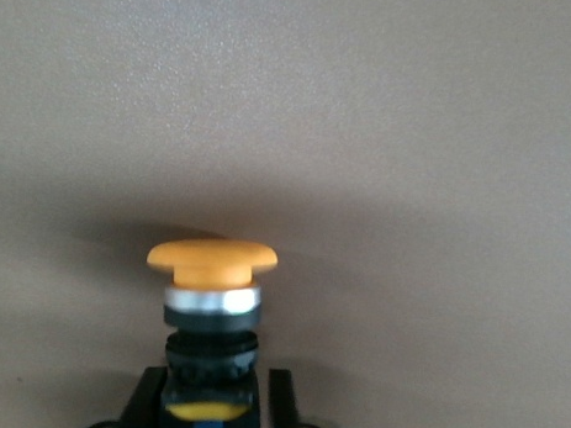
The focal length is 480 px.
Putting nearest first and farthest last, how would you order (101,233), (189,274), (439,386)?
(189,274)
(101,233)
(439,386)

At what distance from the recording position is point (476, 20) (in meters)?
0.159

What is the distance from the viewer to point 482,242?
0.559 ft

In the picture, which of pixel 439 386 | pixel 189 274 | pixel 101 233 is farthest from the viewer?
pixel 439 386

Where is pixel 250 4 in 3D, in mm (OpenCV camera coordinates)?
(-11, -65, 150)

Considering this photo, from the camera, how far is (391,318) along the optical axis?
170 mm

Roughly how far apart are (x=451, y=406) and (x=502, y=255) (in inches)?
2.30

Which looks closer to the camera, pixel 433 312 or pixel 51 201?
pixel 51 201

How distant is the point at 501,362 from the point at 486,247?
4.4 cm

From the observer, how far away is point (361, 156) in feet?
0.527

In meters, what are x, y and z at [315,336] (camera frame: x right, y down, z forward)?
(0.010, 0.043, 0.167)

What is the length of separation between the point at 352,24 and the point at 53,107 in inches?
3.87

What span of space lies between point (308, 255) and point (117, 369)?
0.077m

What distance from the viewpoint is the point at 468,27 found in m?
0.159

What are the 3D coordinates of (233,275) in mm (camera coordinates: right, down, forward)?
(-15, 18, 134)

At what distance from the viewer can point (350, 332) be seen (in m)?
0.169

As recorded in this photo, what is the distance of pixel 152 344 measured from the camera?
0.161 meters

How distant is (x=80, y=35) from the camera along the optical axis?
0.144 m

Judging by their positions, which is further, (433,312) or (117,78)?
(433,312)

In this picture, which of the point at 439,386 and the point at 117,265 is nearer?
the point at 117,265

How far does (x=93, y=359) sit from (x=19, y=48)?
10.4 centimetres

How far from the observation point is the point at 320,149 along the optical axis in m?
0.159
